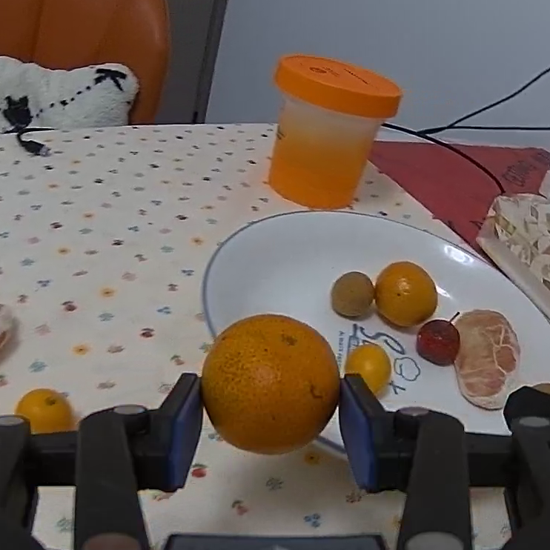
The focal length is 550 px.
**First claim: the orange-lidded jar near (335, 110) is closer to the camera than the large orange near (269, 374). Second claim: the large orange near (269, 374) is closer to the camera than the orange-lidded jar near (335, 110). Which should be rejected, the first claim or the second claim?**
The first claim

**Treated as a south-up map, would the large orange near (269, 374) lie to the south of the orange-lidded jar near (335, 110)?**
No

